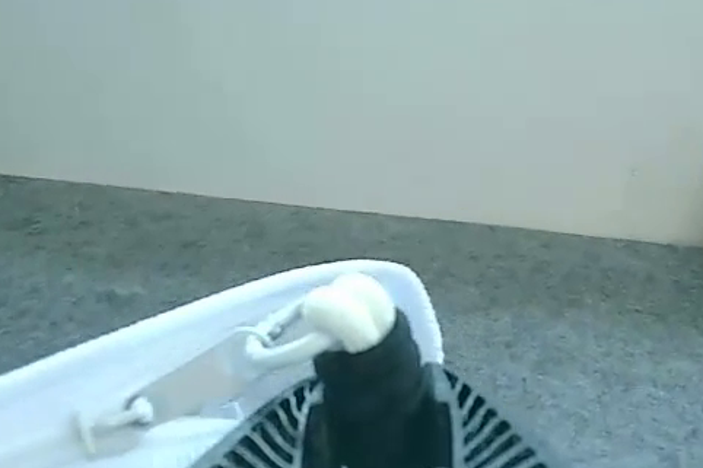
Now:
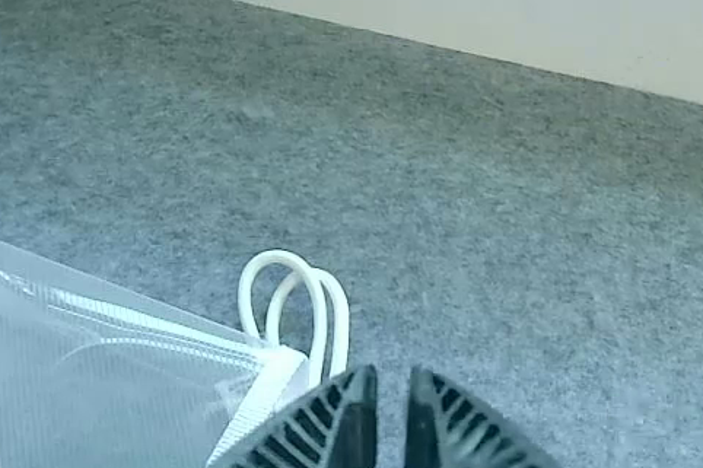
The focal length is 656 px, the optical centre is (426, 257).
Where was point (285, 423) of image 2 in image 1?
on the gripper
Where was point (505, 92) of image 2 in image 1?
[366, 240]
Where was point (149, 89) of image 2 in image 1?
[16, 280]
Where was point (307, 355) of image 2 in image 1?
out of view
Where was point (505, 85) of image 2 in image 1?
[365, 234]
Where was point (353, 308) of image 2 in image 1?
out of view
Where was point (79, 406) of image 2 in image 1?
out of view
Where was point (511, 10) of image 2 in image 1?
[362, 170]
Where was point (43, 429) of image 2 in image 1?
out of view
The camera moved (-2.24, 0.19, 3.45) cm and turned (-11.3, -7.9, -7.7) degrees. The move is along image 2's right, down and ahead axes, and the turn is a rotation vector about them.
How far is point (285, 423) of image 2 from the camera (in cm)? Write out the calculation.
Match in image 1: it moves with the camera, so can't triangulate
Depth by eye ~ 10.9 cm
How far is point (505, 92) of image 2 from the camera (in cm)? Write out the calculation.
Match in image 1: (366, 240)
Lens distortion: small
With the camera's turn undone = (366, 240) rotated by (11.3, 7.9, 7.7) degrees = (468, 107)
Shift in x = 468 - 505 = -37 px
Pixels from centre = 468 - 426 = 42 px
Depth = (focal length * move right - pixels from centre * move ahead) / shift = (656 * (-2.24) - 42 * 3.45) / (-37) = (-1469.44 - 144.9) / (-37) = -1614.34 / (-37) = 43.6 cm
